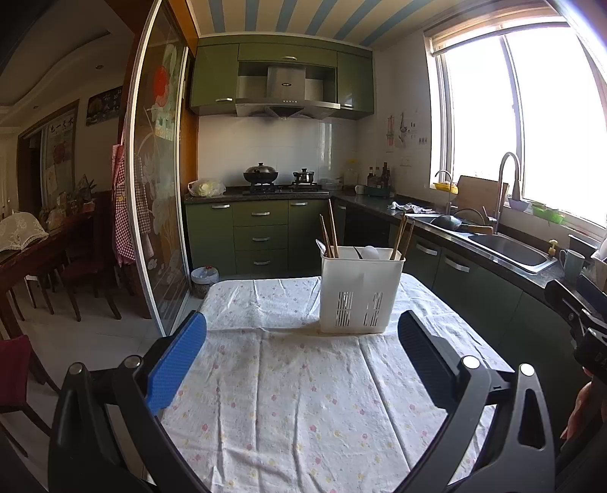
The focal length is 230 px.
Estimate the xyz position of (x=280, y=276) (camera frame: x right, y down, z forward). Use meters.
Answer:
(-0.196, 0.262, 2.193)

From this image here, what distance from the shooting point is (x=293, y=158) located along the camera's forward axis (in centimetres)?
236.5

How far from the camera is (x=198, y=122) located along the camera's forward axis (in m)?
2.014

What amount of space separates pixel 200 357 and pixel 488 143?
71.09 inches

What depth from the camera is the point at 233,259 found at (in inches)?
79.64

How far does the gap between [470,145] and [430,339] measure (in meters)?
1.792

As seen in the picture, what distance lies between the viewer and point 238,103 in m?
1.672

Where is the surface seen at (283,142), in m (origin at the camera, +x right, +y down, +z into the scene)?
(-0.191, -1.125, 2.287)

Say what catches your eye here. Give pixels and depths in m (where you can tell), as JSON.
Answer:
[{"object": "white slotted utensil holder", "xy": [360, 290], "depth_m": 0.390}, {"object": "glass sliding door", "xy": [155, 197]}, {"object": "floral cloth", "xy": [299, 387], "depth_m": 0.306}]

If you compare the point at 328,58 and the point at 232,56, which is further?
the point at 328,58

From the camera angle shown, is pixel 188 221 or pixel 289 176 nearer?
pixel 188 221

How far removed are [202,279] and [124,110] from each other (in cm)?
140.2

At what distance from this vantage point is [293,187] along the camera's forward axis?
7.136ft

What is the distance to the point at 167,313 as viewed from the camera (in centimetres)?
129.8

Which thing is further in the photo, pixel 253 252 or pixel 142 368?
pixel 253 252

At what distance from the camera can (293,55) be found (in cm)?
164.3

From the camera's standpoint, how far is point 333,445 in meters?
0.209

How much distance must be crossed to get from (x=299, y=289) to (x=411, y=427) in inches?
16.76
